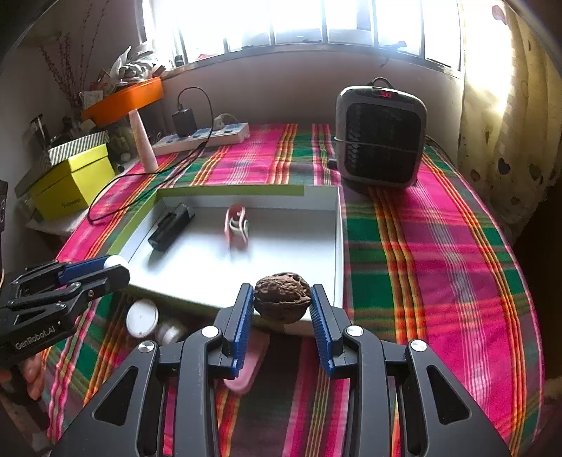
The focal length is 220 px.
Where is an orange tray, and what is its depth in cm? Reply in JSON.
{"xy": [114, 107], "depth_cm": 37.8}
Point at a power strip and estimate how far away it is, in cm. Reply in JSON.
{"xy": [233, 134], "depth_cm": 41.5}
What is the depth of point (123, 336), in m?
0.156
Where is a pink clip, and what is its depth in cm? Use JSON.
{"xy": [235, 223], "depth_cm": 22.9}
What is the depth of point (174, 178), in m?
0.353
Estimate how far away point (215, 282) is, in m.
0.195
